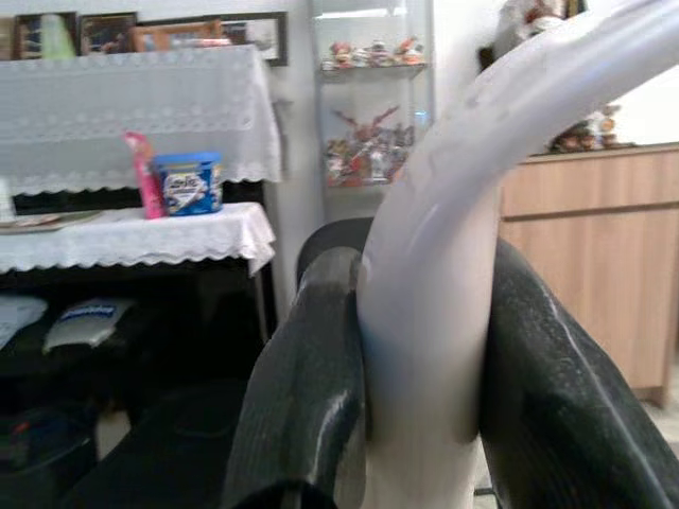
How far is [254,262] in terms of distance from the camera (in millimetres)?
1111

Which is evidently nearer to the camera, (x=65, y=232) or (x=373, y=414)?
(x=373, y=414)

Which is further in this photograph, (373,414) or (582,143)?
(582,143)

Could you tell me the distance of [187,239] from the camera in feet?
3.64

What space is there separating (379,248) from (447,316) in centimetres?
1.4

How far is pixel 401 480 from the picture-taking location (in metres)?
0.07

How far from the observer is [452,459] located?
0.244 ft

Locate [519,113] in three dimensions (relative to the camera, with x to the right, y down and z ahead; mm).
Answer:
(29, -22, 69)

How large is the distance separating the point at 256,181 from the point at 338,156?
31.1 cm

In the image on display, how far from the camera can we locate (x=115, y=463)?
92.8 centimetres

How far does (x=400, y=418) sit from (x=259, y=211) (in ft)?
3.92

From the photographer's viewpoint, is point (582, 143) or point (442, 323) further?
point (582, 143)

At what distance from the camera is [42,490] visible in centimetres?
92.0

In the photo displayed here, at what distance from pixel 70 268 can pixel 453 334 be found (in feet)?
4.21

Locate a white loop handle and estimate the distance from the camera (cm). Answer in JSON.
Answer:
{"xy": [467, 232], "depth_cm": 5.9}

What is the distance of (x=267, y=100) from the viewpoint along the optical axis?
1.26 meters

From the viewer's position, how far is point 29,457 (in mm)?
931

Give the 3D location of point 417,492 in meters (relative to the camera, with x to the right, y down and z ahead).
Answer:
(0.013, 0.044, 0.077)
